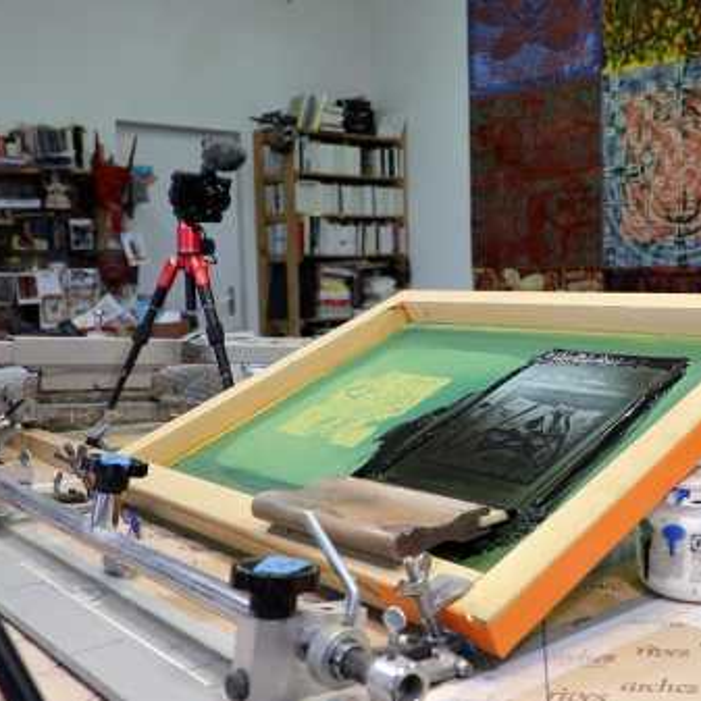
- Pick the nearer of the spot at pixel column 15, row 383 and the spot at pixel column 458, row 600.
= spot at pixel column 458, row 600
- Which one is more in the foreground, the tripod at pixel column 192, row 254 or the spot at pixel column 668, row 535?
= spot at pixel column 668, row 535
- How far from the camera would you say the spot at pixel column 258, row 533 is, in m? Digits only.
= 1.52
- Estimate the true distance between the spot at pixel column 15, row 383 and the tripod at pixel column 192, row 254. Measure in m. Digits only.
= 0.43
- Measure the straight-line distance from the spot at pixel column 458, row 600 to the spot at pixel column 258, row 533. Measure in m. Digits only.
= 0.30
